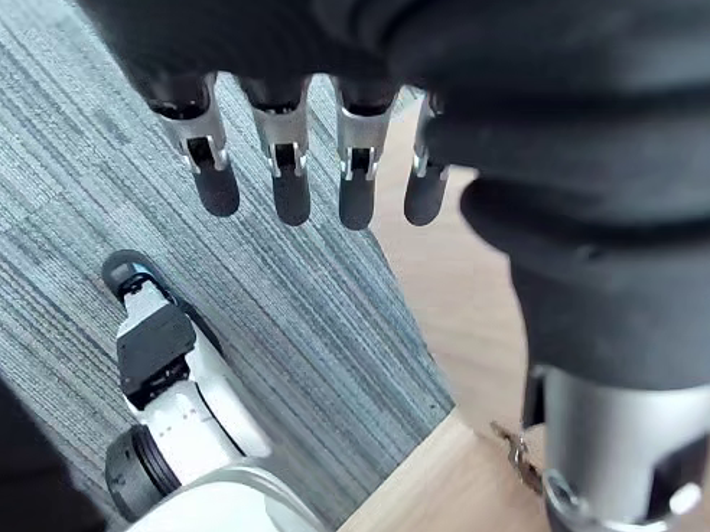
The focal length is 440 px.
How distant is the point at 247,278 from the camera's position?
58.4 cm

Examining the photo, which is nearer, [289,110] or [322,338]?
[289,110]

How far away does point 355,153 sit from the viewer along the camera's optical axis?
5.63 inches

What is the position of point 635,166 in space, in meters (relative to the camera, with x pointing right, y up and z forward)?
(0.024, 0.008, 0.038)

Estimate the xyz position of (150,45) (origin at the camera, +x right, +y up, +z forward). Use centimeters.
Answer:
(-2.9, 3.1, 6.3)

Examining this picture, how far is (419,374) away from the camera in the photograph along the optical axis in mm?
672

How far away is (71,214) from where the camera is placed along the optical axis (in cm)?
51.5

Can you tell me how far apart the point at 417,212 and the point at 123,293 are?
45.9cm

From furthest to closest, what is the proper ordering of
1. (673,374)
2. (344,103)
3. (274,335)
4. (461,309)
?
(274,335), (461,309), (344,103), (673,374)

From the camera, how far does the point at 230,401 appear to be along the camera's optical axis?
0.303 metres

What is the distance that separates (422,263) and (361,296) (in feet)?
0.517

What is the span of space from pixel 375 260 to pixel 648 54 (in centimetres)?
61.0

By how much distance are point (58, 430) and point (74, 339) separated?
112mm

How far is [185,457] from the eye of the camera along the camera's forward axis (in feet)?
0.877

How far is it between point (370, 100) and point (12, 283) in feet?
1.828

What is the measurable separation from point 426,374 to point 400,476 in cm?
15.9

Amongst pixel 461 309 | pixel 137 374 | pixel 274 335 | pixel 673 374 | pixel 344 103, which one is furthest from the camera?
pixel 274 335

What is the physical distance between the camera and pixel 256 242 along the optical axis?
1.928 feet

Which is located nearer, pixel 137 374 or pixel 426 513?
pixel 137 374

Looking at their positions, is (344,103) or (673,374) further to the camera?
(344,103)

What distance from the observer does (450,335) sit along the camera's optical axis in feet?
1.756

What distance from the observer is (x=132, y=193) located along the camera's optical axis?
0.536 meters

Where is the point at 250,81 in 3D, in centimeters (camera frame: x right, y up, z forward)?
(-2.3, 4.1, 10.0)
